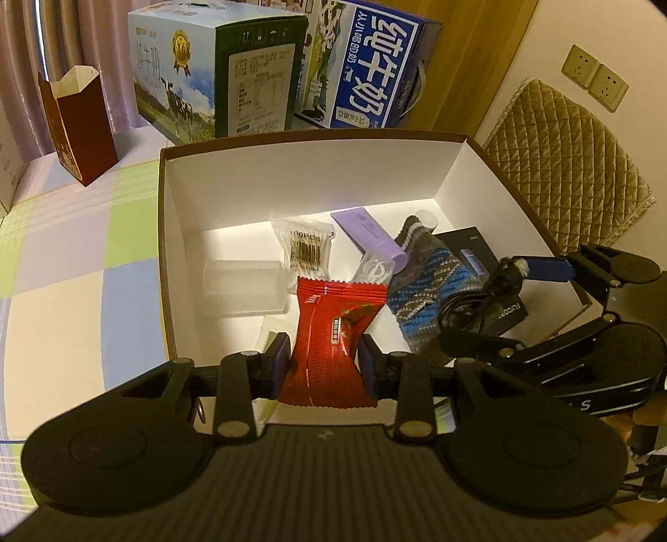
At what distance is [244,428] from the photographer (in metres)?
0.06

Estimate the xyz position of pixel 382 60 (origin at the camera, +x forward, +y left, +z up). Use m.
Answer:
(0.339, -0.074, 0.267)

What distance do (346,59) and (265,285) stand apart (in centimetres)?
32.7

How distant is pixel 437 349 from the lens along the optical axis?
10.25 inches

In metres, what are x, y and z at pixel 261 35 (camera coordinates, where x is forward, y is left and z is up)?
(0.253, 0.067, 0.236)

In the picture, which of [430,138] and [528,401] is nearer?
[528,401]

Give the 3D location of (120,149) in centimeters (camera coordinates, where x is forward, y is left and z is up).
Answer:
(38.2, 31.8, 17.9)

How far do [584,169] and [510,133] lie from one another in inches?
8.46

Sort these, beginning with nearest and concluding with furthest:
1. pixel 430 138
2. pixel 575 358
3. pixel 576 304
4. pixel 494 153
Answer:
1. pixel 575 358
2. pixel 576 304
3. pixel 430 138
4. pixel 494 153

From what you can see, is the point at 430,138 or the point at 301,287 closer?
the point at 301,287

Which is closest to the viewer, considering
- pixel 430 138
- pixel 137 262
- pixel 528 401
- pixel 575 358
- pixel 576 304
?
pixel 528 401

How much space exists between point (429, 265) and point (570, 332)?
0.18 metres

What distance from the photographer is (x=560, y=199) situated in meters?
0.56

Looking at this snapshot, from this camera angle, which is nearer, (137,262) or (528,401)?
(528,401)

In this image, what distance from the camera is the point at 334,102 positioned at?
427 millimetres

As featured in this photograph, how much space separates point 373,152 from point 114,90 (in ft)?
1.50

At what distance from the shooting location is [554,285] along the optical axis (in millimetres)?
258

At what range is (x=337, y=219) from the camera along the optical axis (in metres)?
0.36

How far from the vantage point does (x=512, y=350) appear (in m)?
0.12

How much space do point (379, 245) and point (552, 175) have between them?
0.57m

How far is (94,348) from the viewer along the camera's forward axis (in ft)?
0.75

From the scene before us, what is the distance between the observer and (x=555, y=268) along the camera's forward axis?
18.5 centimetres

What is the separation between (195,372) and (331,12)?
45.0cm
